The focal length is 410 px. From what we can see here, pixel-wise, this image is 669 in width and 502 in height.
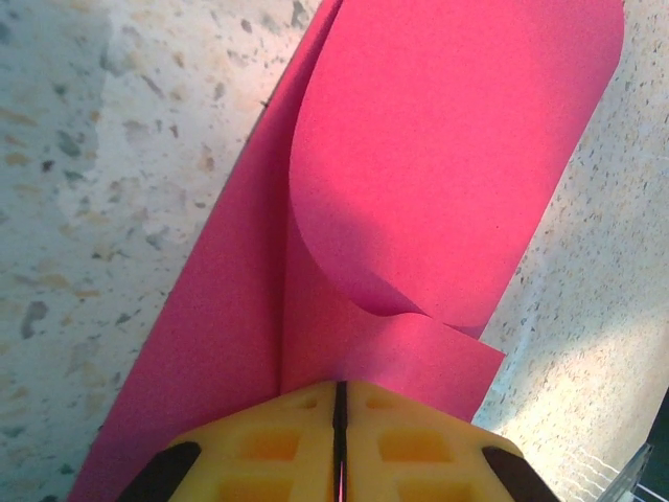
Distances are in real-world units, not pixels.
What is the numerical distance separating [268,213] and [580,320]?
0.610 feet

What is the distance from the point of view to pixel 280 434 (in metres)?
0.069

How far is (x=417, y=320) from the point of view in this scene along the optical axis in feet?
0.341

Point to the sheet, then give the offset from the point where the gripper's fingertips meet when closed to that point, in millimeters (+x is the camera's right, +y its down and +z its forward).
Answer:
[451,167], offset (26, -54, 3)

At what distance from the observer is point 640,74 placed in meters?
0.154

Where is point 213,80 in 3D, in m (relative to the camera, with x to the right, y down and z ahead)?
(-0.017, -0.024, 0.057)

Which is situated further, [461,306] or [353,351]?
[461,306]

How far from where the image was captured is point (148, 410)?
65 mm

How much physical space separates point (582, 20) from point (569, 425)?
22.4 centimetres

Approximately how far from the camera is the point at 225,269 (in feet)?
0.218

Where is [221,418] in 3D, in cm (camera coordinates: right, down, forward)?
(-2.0, 3.0, 7.1)

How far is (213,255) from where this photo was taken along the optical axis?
6.4 cm

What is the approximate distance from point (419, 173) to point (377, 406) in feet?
0.163

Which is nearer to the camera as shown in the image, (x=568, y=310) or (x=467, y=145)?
(x=467, y=145)

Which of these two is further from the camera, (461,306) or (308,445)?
(461,306)

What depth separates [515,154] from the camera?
0.112 m

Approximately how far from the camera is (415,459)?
6.8 centimetres

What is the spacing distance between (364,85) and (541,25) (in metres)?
0.060
